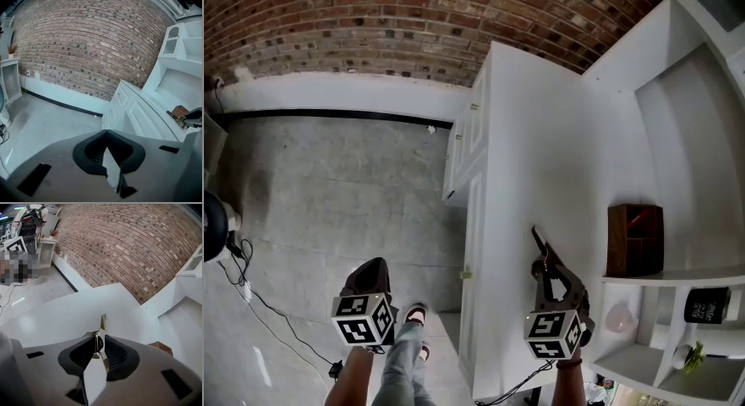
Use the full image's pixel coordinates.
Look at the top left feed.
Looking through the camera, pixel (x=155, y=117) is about 18.0 centimeters away.
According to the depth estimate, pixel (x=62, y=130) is 66.2 centimeters from the camera.
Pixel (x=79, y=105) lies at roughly 97.5 centimeters from the camera.
